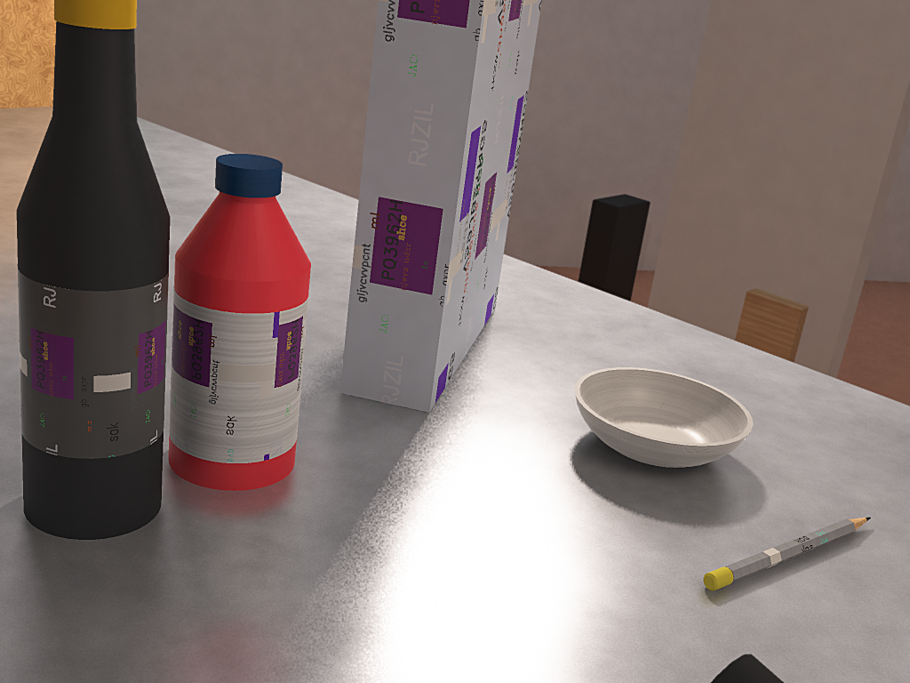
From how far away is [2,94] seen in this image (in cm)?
122.8

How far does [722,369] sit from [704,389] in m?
0.11

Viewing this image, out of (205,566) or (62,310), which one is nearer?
(62,310)

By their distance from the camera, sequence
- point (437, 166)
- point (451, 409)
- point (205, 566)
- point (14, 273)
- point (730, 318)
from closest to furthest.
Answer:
point (205, 566) → point (437, 166) → point (451, 409) → point (14, 273) → point (730, 318)

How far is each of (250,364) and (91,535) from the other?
10.2 cm

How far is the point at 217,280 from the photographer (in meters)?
0.47

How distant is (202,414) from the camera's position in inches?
19.71

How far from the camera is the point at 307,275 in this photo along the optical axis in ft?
1.65

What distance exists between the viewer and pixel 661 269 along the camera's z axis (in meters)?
2.80

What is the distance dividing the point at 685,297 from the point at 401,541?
2373 millimetres

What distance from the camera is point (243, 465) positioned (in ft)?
1.68

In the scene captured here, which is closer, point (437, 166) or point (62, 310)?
point (62, 310)

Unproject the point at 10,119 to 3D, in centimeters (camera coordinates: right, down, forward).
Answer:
(-49.7, -24.8, 118.6)

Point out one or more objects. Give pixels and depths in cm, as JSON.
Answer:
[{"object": "bowl", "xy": [661, 416], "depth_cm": 64.5}]

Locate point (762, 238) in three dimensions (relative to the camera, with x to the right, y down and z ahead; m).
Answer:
(0.753, -0.251, 2.597)

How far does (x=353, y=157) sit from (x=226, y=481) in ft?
10.55

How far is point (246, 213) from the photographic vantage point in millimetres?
480

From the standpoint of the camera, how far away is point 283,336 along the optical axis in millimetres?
496
